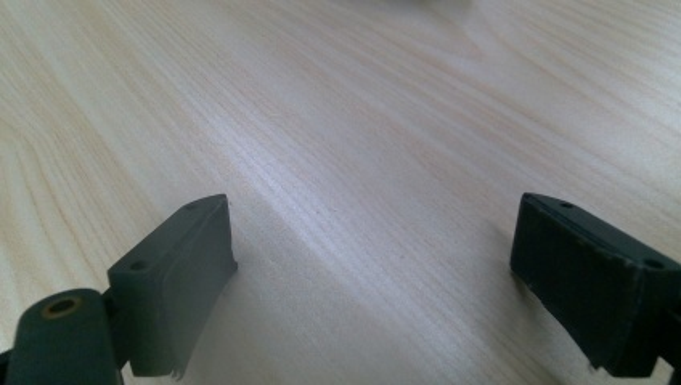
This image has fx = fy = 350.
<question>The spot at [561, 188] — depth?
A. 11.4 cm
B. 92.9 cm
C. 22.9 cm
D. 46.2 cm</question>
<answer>A</answer>
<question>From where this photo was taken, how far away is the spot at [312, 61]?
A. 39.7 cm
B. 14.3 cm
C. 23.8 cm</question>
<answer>B</answer>
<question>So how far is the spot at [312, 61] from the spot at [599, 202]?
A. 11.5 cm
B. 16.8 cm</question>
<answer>A</answer>
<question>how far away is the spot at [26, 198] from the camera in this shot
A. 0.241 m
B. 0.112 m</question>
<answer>B</answer>
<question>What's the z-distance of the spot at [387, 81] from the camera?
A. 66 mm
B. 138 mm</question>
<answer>B</answer>
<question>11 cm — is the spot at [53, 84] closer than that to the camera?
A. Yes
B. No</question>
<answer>B</answer>
